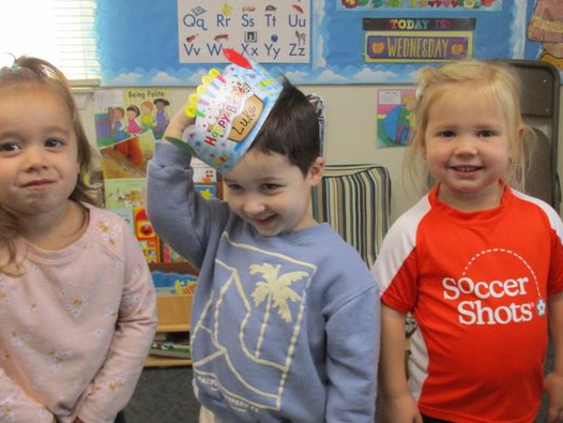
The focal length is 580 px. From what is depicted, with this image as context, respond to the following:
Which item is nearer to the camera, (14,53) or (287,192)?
(287,192)

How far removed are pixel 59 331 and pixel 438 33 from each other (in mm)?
2163

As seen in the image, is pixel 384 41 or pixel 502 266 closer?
pixel 502 266

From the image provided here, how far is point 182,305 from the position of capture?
8.15 ft

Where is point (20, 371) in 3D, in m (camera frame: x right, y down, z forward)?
(-0.46, 0.28, 1.03)

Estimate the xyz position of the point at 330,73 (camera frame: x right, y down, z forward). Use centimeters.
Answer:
(22, -62, 262)

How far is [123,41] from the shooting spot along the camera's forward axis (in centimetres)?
252

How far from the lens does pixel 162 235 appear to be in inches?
42.5

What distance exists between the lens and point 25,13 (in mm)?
2492

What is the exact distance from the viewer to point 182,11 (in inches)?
98.1

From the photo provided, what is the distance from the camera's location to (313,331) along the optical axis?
0.97 metres

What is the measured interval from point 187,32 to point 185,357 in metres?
1.39

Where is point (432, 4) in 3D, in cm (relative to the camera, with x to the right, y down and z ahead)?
(67, -91, 257)

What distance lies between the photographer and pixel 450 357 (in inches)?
43.0

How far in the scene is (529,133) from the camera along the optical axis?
2.03 m

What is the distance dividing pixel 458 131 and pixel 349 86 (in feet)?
5.39

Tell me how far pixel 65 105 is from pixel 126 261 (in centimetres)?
30

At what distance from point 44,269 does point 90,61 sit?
1.77m

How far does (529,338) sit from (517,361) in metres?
0.05

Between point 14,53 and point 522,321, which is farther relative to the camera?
point 14,53

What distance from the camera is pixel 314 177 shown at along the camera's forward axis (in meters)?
1.03
